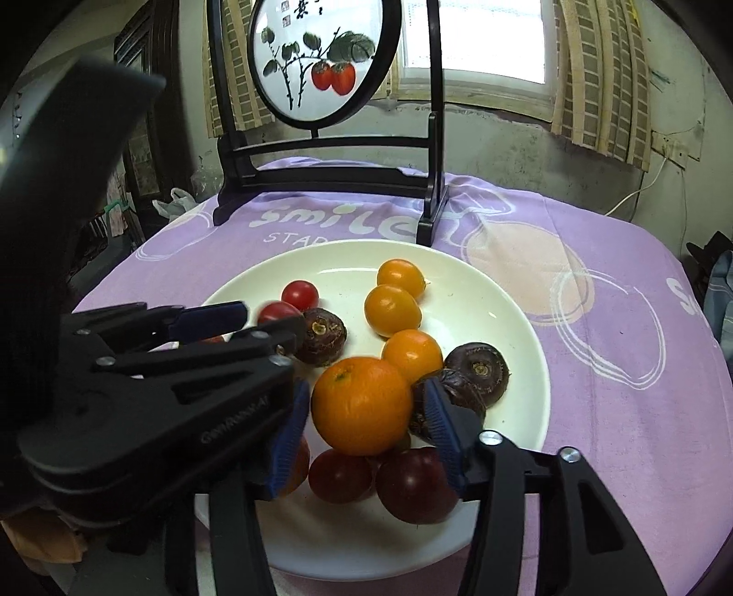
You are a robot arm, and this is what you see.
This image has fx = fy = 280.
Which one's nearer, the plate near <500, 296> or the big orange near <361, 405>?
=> The big orange
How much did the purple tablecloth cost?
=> Can't tell from the photo
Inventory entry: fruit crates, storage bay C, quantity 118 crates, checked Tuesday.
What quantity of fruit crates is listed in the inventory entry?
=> 118 crates
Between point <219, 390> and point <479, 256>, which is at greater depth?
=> Point <479, 256>
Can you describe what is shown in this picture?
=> A black robotic gripper is positioned around an orange fruit on a white plate with other round produce, on a purple cloth in front of a black-framed decorative stand and a window.
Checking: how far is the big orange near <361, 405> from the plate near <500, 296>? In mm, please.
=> 142 mm
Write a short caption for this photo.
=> A black gripper reaches for an orange on a white plate of mixed fruit.
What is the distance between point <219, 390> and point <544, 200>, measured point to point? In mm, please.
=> 474 mm
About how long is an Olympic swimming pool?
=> 50 metres
